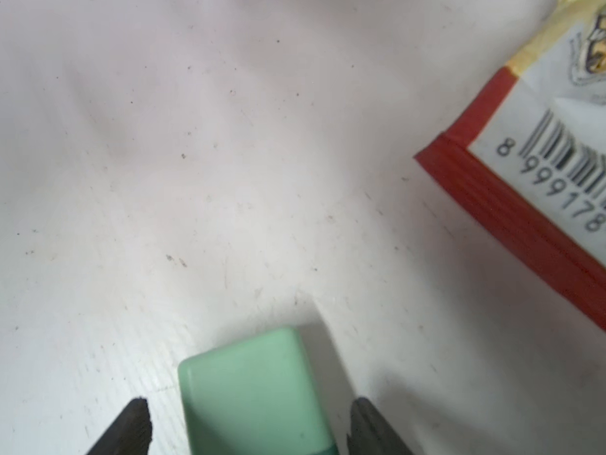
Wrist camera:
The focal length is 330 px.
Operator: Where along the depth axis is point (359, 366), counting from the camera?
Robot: Approximately 12.1 centimetres.
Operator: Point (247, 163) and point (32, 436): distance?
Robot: Approximately 13.1 centimetres.
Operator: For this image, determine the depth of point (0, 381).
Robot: Approximately 11.6 centimetres.
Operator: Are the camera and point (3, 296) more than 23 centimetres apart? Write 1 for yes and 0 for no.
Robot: 0
